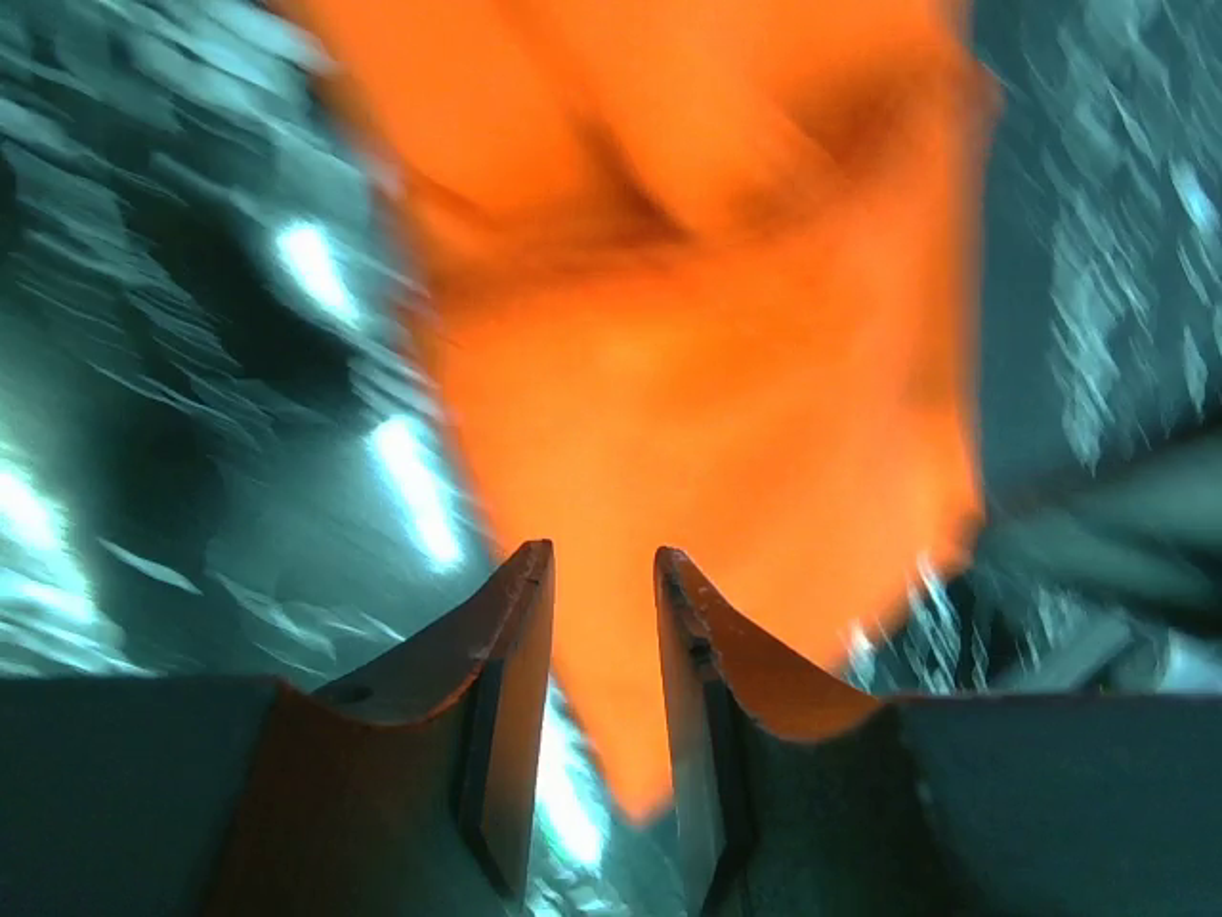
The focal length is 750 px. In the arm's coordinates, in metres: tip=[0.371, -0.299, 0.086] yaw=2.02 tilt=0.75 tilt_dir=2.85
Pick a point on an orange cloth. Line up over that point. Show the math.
Orange cloth: at (690, 214)
Where the gripper would land: (469, 460)
Gap right in the image ≈ 0.066 m
Gap up in the image ≈ 0.065 m
Image right, in the arm's axes = (cos(yaw), sin(yaw)) = (cos(2.02), sin(2.02)) = (-0.434, 0.901)
Image up, in the arm's axes = (-sin(yaw), cos(yaw)) = (-0.901, -0.434)
Move = gap right × image right + gap up × image up = 0.066 × (-0.434, 0.901) + 0.065 × (-0.901, -0.434) = (-0.087, 0.031) m
Goal = tip + move = (0.371, -0.299) + (-0.087, 0.031) = (0.284, -0.268) m
Distance to move = √((-0.087)² + 0.031²) = 0.092 m
Lined up to begin with (within 0.02 m)? 0.092 ≥ 0.02, so no
